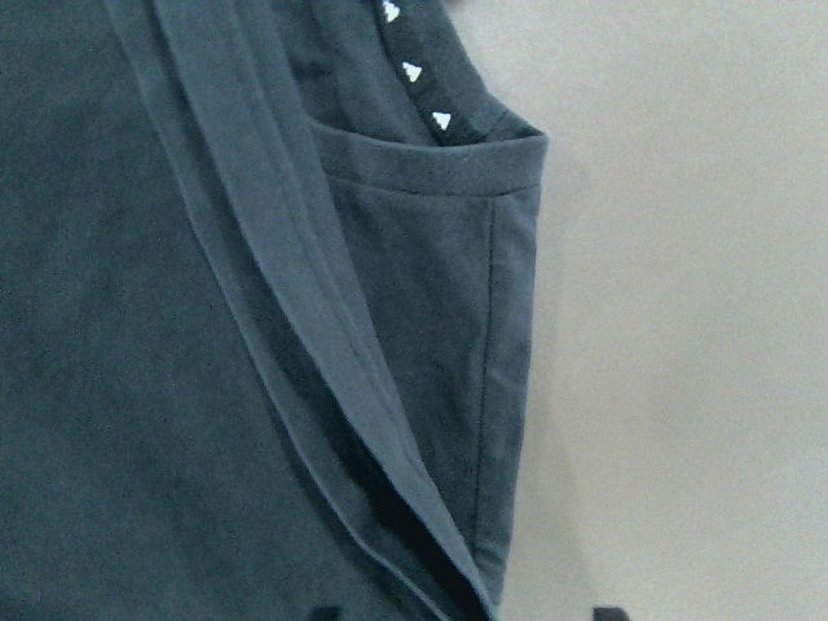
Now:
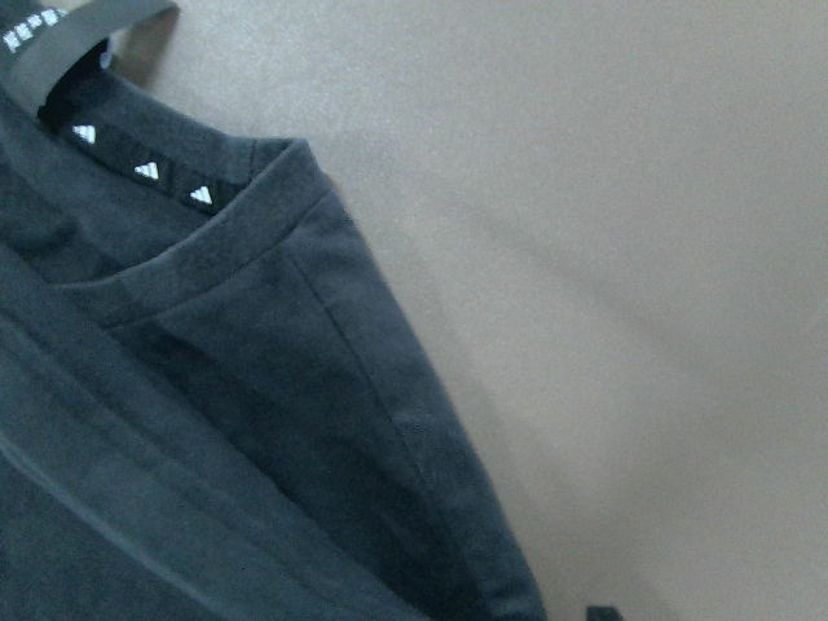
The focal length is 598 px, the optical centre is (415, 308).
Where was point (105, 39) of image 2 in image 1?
out of view
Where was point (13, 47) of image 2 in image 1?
out of view
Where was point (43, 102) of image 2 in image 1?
out of view
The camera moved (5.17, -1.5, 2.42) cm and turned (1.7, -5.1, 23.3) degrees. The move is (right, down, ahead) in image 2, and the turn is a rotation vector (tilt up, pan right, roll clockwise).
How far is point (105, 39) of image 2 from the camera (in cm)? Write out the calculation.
Same point in image 1: out of view, so can't triangulate
Estimated depth ≈ 17.6 cm
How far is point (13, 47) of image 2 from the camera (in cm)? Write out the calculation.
Same point in image 1: out of view, so can't triangulate
Estimated depth ≈ 17.4 cm
